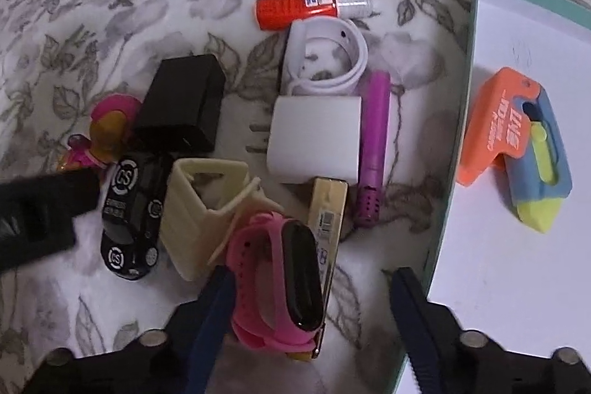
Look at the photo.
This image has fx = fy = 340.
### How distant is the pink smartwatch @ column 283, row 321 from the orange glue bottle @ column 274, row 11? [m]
It comes to 0.177 m.

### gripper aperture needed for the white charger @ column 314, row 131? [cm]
About 4.1 cm across.

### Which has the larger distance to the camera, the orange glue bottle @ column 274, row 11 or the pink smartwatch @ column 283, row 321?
I'd go with the orange glue bottle.

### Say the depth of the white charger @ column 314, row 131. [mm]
The camera is 153 mm from the white charger @ column 314, row 131.

